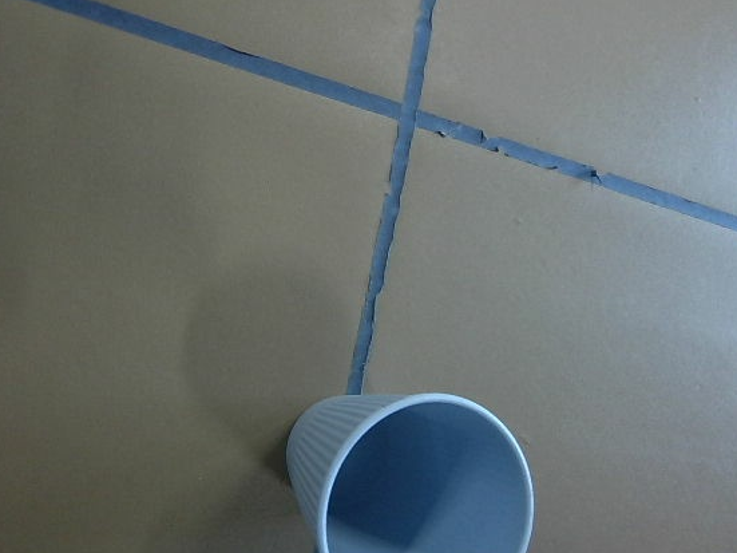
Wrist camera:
1. What's the camera depth reading for pixel [236, 225]?
Around 30.7 centimetres.
2. the depth at pixel [562, 304]?
Around 37.2 centimetres.
3. Pixel [135, 35] to pixel [240, 35], how far?
Around 5.1 centimetres.
4. From where this photo was taken, how far away is pixel [610, 212]?
Around 38.8 centimetres.
